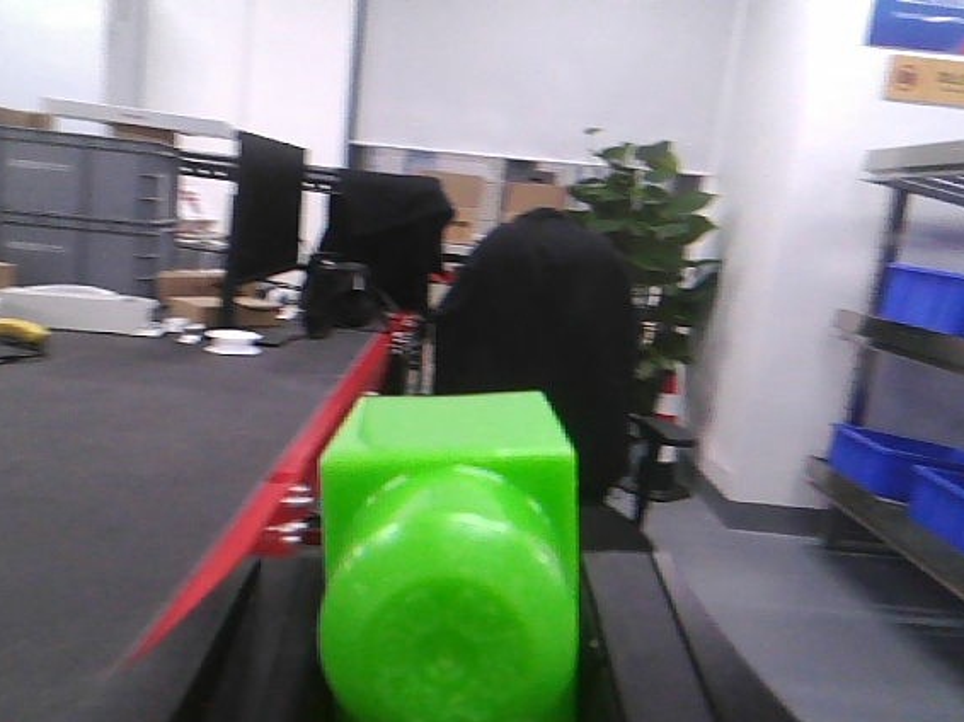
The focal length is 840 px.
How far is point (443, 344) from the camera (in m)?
2.160
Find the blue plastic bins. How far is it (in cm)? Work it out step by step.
Pixel: (935, 307)
Endpoints: (940, 332), (954, 272)
Size in the image = sqrt((954 - 940)^2 + (332 - 272)^2) = 62 px
Real size: about 16.6 cm
Depth = focal length * real size / size in the image = 840 * 16.6 / 62 = 224.9 cm
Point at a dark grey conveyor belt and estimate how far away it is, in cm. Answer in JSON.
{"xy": [70, 462], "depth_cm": 106.3}
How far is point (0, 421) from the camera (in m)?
1.194
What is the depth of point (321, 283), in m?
2.039
